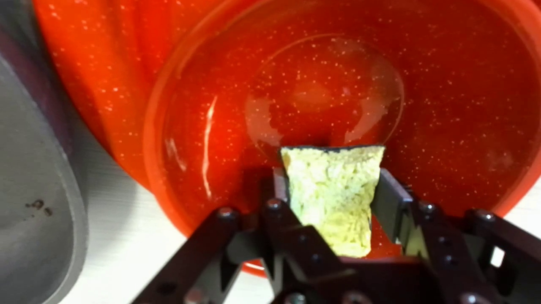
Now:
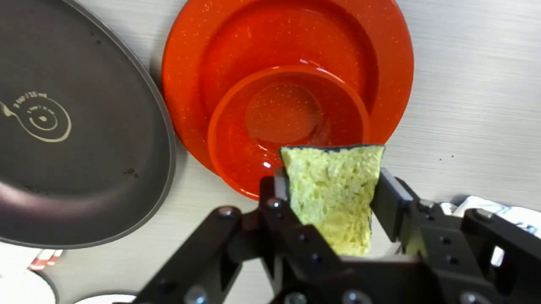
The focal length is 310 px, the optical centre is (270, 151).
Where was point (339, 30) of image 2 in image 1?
out of view
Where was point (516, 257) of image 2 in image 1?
on the gripper
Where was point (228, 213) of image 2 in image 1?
on the gripper
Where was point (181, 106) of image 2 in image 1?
[99, 85]
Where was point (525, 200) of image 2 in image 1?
out of view
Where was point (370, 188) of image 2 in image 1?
moved
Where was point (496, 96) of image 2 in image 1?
out of view
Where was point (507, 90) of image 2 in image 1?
out of view
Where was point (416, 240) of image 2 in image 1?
on the gripper
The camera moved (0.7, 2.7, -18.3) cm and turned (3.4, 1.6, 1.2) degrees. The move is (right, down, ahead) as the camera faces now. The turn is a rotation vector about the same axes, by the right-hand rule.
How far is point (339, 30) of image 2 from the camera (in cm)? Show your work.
Match in image 1: out of view, so can't triangulate
Estimated depth ≈ 31.0 cm
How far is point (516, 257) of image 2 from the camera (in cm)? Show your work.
Match in image 1: it moves with the camera, so can't triangulate
Estimated depth ≈ 10.2 cm
